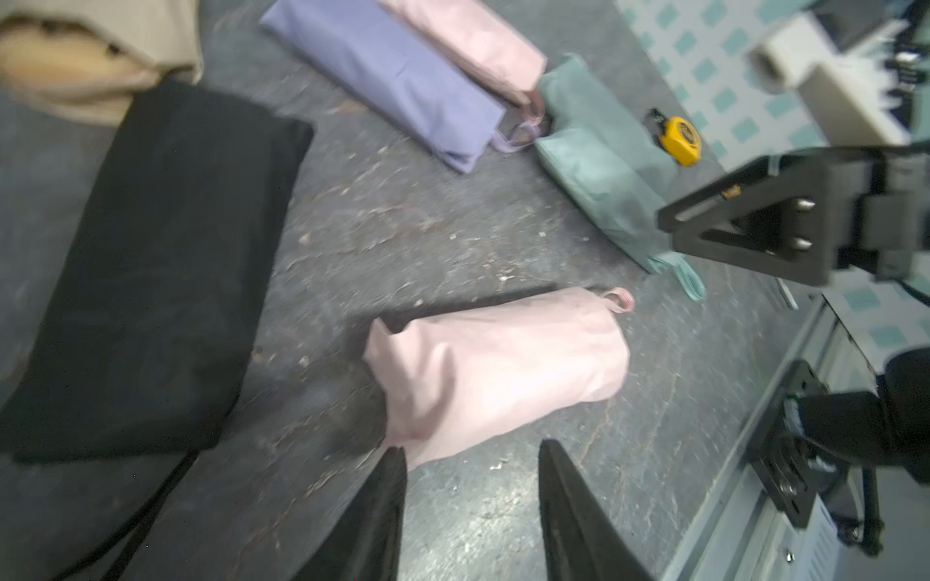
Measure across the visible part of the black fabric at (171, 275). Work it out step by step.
Physical span ≈ 15.1 cm
Edges: (96, 457), (244, 100)
Span in the image = √((244 - 96)² + (457 - 100)²) = 386 px
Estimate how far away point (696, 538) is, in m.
0.24
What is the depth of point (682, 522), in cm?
23.7
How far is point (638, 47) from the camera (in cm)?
57.9
